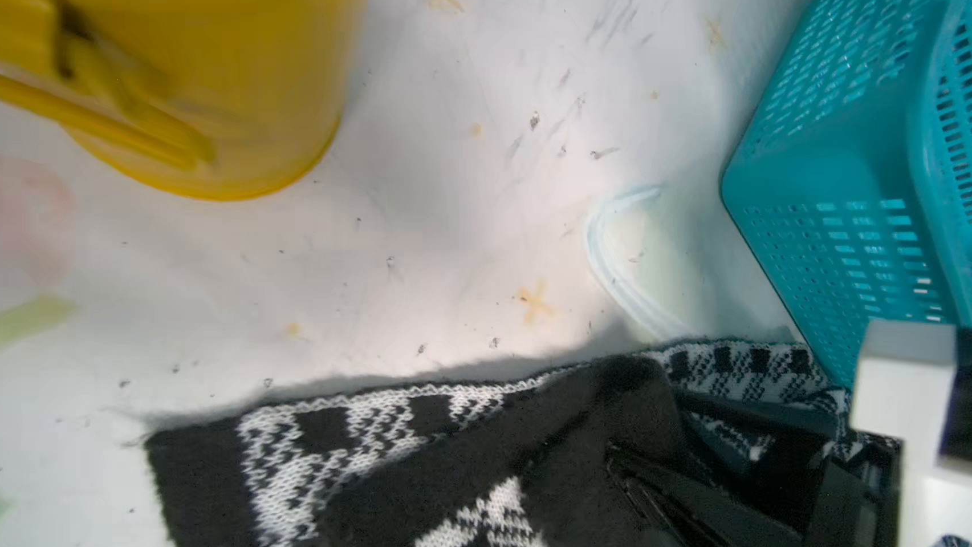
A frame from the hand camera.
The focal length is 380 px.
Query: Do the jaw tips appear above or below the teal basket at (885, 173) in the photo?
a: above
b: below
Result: b: below
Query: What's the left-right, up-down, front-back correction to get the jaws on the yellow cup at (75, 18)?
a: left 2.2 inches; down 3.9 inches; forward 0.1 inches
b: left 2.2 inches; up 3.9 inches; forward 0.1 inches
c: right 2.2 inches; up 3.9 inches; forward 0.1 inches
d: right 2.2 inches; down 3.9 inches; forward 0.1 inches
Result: b: left 2.2 inches; up 3.9 inches; forward 0.1 inches
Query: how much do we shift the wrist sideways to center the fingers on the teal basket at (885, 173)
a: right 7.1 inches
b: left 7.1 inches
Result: a: right 7.1 inches
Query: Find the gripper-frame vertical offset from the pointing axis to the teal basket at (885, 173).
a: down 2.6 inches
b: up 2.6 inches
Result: b: up 2.6 inches
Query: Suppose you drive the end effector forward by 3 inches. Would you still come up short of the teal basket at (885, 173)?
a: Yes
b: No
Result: a: Yes
